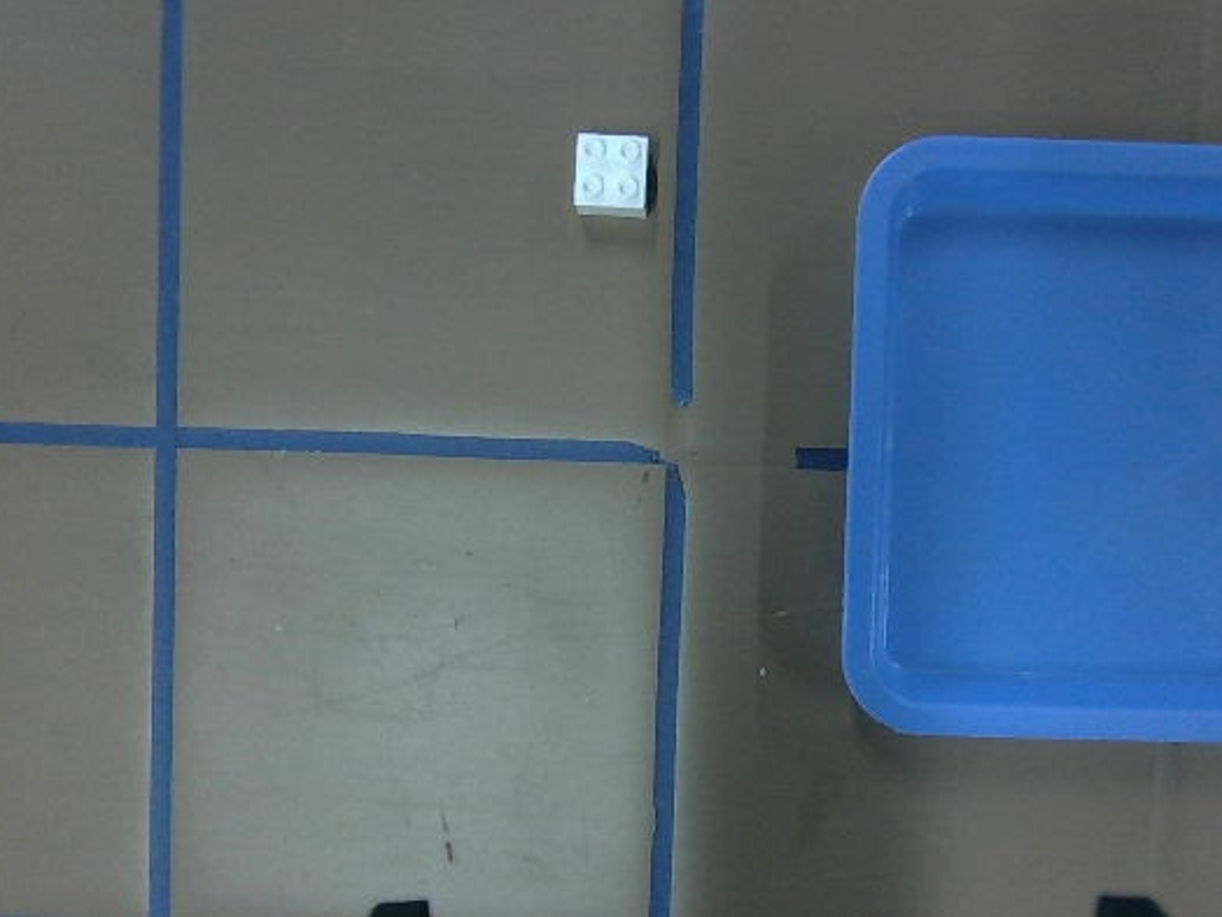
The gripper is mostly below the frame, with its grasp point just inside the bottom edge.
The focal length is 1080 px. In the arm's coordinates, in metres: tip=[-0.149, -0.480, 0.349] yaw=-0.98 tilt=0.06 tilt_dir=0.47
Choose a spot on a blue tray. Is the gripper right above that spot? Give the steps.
Blue tray: pixel (1136, 425)
Going straight down, the gripper lands at: (706, 606)
Error right in the image ≈ 0.204 m
Error up in the image ≈ 0.083 m
Image right, in the arm's axes = (cos(yaw), sin(yaw)) = (cos(-0.98), sin(-0.98)) = (0.557, -0.830)
Image up, in the arm's axes = (-sin(yaw), cos(yaw)) = (0.830, 0.557)
Move = error right · image right + error up · image up = 0.204 · (0.557, -0.830) + 0.083 · (0.830, 0.557) = (0.183, -0.123) m
Target = tip + move = (-0.149, -0.480) + (0.183, -0.123) = (0.034, -0.603) m
Distance to move = √(0.183² + (-0.123)²) = 0.220 m
Lined up (within 0.02 m)? 0.220 ≥ 0.02, so no
